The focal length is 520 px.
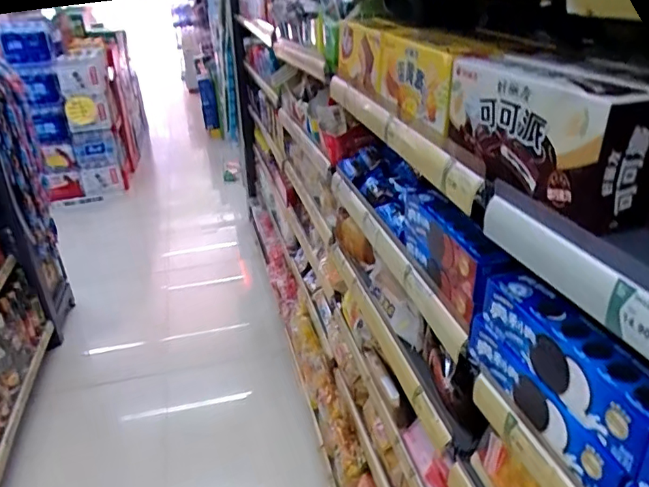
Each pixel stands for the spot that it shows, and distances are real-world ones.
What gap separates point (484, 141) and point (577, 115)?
0.431ft

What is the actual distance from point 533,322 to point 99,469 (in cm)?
204.2

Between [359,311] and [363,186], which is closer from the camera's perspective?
[363,186]

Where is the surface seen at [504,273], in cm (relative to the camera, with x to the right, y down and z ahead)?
(18.6, 3.1, 54.8)

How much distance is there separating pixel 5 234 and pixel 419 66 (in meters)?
1.57

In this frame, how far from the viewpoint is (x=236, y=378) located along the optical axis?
6.980ft

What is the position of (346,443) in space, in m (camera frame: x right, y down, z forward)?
(0.052, 0.484, 1.266)

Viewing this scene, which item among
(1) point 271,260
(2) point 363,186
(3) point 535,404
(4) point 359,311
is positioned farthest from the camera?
(1) point 271,260

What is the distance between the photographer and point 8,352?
158.7 centimetres

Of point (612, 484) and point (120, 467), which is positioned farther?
point (120, 467)

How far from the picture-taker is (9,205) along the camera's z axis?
164.3cm

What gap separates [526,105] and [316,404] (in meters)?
1.28

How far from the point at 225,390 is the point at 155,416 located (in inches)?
11.56

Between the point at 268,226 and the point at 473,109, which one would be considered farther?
the point at 268,226

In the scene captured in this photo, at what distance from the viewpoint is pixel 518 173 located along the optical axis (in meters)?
0.50

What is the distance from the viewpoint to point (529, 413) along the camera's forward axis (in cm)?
50.2

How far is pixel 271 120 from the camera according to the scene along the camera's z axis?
208.0 centimetres

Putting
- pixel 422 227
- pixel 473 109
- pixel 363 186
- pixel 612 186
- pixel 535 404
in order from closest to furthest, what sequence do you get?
1. pixel 612 186
2. pixel 535 404
3. pixel 473 109
4. pixel 422 227
5. pixel 363 186

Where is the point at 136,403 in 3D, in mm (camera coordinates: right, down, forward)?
(-721, 614, 1979)

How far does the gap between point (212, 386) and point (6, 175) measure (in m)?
1.13

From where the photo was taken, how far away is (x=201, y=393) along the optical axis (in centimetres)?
227.2

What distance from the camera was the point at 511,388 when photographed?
1.751 ft

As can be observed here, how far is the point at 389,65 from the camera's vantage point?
2.571 ft
